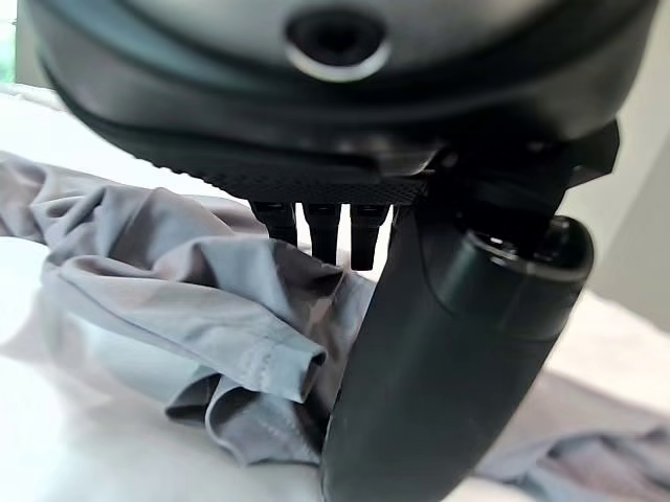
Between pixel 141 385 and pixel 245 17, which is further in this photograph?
pixel 141 385

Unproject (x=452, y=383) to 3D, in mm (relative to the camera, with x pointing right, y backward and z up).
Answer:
(22, -68, -26)

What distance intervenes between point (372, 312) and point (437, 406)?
0.026 m

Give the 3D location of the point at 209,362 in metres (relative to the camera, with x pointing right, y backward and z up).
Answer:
(-0.050, -0.113, -0.035)

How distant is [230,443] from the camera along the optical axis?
0.382 feet

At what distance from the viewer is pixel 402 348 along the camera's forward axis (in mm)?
70

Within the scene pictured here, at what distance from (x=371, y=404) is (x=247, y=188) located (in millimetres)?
63

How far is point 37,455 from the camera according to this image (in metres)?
0.105

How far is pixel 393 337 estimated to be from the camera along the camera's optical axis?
0.072 metres

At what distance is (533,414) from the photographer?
0.148 metres

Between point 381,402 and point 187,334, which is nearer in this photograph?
point 381,402

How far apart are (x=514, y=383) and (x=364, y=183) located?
0.179ft

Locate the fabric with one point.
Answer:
(199,314)

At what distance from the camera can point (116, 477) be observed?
10.5 centimetres

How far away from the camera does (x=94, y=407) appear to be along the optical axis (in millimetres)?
120

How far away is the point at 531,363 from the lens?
6.5 centimetres

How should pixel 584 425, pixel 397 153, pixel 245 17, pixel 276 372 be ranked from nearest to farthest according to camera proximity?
pixel 245 17
pixel 397 153
pixel 276 372
pixel 584 425

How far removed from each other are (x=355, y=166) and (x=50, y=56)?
4.9 centimetres
